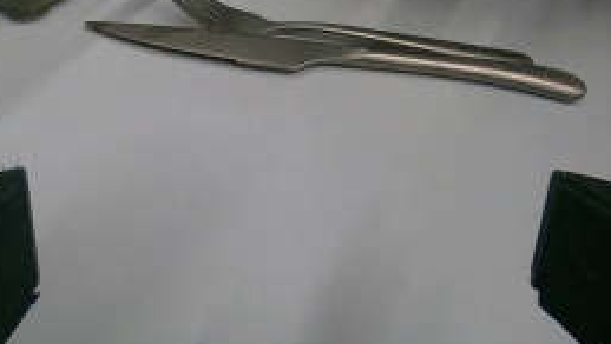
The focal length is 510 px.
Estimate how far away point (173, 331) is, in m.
0.148
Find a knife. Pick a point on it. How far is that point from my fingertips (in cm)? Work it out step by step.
Where the fingertips would meet: at (284, 182), depth ≈ 11.2 cm
Knife: at (277, 53), depth ≈ 23.1 cm
Ahead = object depth - fingertip depth = 23.1 - 11.2 = 11.9 cm
Right of the fingertips ≈ 0.8 cm
Down from the fingertips ≈ -5.1 cm
Distance = √(ahead² + right² + down²) = √(11.9² + 0.8² + (-5.1)²) = 13.0 cm
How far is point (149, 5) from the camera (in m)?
0.252
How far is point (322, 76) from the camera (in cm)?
23.0
